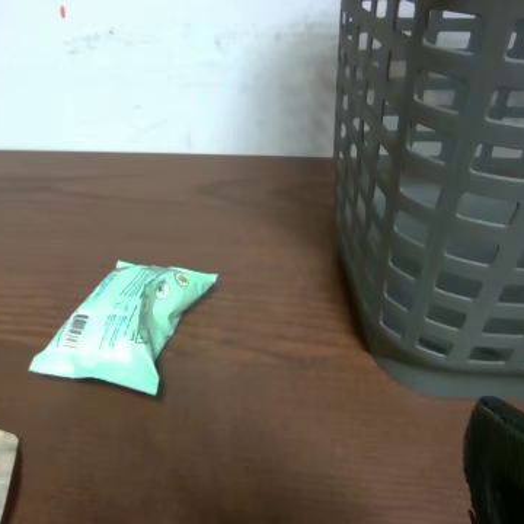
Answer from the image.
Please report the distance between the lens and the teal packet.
0.293 m.

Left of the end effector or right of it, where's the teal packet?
Left.

